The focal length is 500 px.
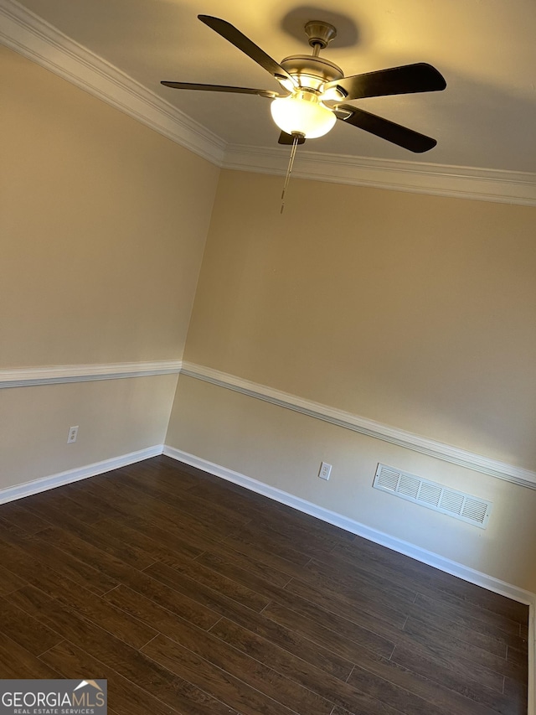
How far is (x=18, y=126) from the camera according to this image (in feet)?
7.72

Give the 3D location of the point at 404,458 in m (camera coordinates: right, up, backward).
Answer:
(0.89, -0.66, -3.29)

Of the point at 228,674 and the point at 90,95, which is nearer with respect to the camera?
the point at 228,674

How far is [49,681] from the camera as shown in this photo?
1.78 m

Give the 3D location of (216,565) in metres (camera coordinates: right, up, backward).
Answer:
(-0.28, -1.13, -2.73)

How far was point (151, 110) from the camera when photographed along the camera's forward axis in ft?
9.90

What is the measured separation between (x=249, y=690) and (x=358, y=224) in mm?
2713

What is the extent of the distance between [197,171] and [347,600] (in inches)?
116

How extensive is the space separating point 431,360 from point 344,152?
145 cm

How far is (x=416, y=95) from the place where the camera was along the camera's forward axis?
2184 millimetres

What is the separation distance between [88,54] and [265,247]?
1.64 metres

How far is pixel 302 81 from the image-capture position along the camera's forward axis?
5.53 feet

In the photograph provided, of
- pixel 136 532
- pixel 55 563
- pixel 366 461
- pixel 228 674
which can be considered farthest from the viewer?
pixel 366 461

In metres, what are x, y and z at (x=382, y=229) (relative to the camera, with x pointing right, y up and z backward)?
(0.76, 0.85, -3.33)

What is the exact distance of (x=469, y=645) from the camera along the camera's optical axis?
254cm

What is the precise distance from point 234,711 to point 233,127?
3.15 m

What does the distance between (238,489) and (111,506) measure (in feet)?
3.26

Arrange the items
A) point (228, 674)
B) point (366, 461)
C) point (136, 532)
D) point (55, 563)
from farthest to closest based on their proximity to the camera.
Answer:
point (366, 461) > point (136, 532) > point (55, 563) > point (228, 674)

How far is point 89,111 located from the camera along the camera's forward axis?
268 cm

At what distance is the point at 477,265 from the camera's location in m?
3.07

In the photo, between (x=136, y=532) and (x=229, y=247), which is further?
(x=229, y=247)

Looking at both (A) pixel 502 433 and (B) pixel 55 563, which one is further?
(A) pixel 502 433

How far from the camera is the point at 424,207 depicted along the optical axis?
10.5 ft
